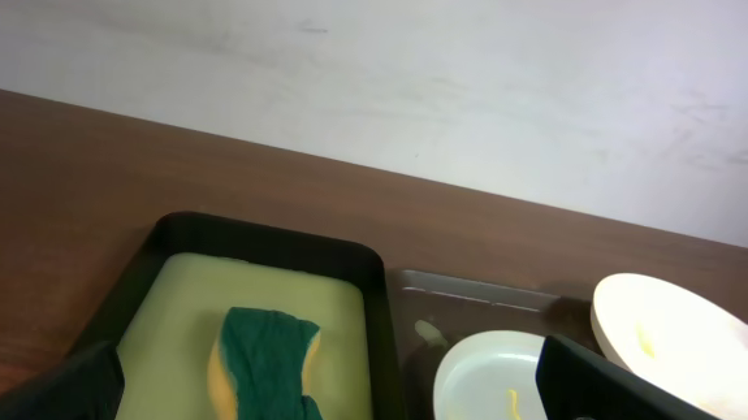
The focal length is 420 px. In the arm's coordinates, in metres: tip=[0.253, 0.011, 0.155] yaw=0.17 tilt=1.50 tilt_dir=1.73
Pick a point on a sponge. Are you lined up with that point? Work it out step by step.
Sponge: pixel (267, 345)
Spot straight below the gripper: below the picture
Offset right in the picture ≈ -0.011 m
Offset up in the picture ≈ 0.125 m
Picture right, in the arm's axes = (cos(yaw), sin(yaw)) = (cos(0.17), sin(0.17)) = (0.986, 0.169)
Picture up, in the arm's axes = (-sin(yaw), cos(yaw)) = (-0.169, 0.986)
Move = offset right * picture right + offset up * picture up = -0.011 * (0.986, 0.169) + 0.125 * (-0.169, 0.986) = (-0.032, 0.121) m
Goal = tip + move = (0.253, 0.011) + (-0.032, 0.121) = (0.221, 0.132) m
Distance to move = sqrt((-0.032)^2 + 0.121^2) = 0.125 m
Lined up (within 0.02 m)? 0.125 >= 0.02, so no
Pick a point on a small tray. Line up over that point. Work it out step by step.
Small tray: pixel (463, 307)
Spot straight below the gripper: below the picture
Offset right in the picture ≈ 0.164 m
Offset up in the picture ≈ 0.233 m
Picture right, in the arm's axes = (cos(yaw), sin(yaw)) = (cos(0.17), sin(0.17)) = (0.986, 0.169)
Picture up, in the arm's axes = (-sin(yaw), cos(yaw)) = (-0.169, 0.986)
Move = offset right * picture right + offset up * picture up = 0.164 * (0.986, 0.169) + 0.233 * (-0.169, 0.986) = (0.122, 0.257) m
Goal = tip + move = (0.253, 0.011) + (0.122, 0.257) = (0.375, 0.268) m
Distance to move = sqrt(0.122^2 + 0.257^2) = 0.284 m
Lined up to begin with (within 0.02 m)? 0.284 >= 0.02, so no
